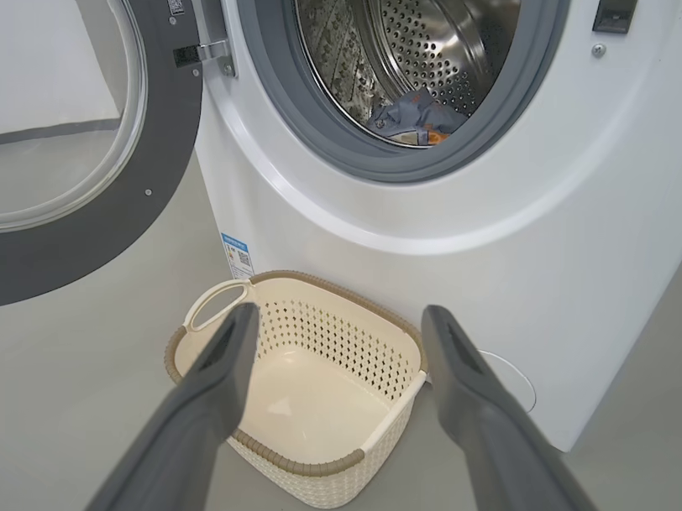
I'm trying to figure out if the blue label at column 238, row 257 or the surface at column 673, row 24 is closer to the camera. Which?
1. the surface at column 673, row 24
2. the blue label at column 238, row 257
1.

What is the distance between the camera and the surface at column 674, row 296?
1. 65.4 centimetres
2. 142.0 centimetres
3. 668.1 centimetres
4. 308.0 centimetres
1.

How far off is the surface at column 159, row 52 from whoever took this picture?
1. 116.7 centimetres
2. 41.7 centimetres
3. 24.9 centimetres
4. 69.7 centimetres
2.

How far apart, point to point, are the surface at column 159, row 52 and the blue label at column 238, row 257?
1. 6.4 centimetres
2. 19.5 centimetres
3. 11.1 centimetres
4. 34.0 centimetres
4.

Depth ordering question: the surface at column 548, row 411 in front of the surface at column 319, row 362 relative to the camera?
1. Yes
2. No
1.

